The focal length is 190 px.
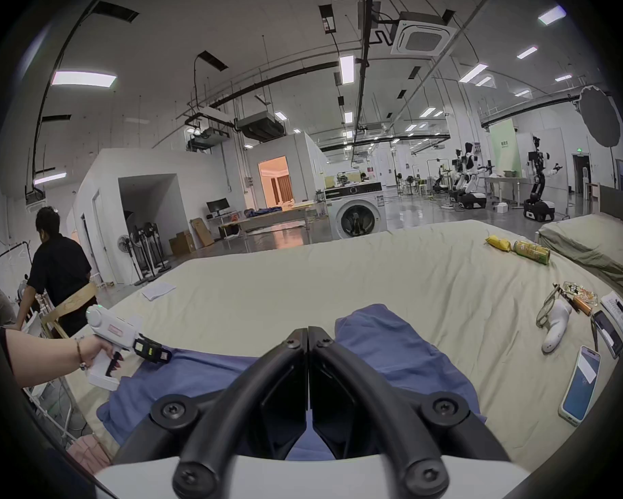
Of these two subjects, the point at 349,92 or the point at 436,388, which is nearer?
the point at 436,388

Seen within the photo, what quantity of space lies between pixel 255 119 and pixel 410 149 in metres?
6.02

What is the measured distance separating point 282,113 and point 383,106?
15.230 feet

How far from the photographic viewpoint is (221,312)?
0.54 metres

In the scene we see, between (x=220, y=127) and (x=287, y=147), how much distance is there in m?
2.54

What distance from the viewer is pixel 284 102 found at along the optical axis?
6787 millimetres

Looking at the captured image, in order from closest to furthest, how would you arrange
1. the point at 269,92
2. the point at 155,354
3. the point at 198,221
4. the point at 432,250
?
the point at 155,354, the point at 432,250, the point at 198,221, the point at 269,92

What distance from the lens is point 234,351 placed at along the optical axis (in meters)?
0.37

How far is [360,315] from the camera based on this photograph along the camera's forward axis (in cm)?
41.0

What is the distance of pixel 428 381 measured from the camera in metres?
0.21

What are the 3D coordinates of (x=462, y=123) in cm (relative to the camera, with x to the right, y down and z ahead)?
(502.5, -414.0, 418.8)

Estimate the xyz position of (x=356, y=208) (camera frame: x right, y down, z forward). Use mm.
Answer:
(476, -430, 1962)

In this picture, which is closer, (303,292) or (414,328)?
(414,328)

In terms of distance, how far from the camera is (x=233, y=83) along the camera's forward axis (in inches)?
177.57

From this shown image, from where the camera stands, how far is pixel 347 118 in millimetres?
6462

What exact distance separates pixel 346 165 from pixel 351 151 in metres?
0.64

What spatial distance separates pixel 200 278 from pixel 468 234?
1.30m

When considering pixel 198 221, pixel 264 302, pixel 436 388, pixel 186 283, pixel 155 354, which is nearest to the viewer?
pixel 436 388

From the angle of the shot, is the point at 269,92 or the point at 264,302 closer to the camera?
the point at 264,302

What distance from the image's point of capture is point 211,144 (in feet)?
18.05

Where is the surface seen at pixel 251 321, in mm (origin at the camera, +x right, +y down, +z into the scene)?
(-158, 190, 473)

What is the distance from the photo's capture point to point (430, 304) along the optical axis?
0.39m

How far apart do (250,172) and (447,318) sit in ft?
24.86
